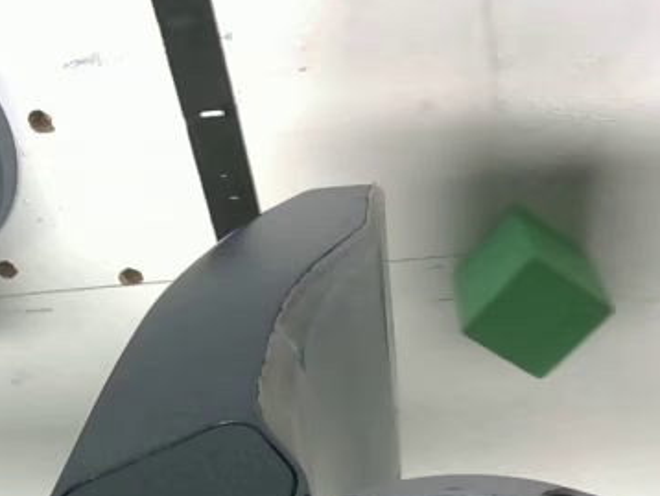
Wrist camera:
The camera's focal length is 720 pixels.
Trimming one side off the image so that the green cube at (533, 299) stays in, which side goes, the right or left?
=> left
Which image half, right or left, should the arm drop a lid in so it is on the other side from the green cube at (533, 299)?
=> left
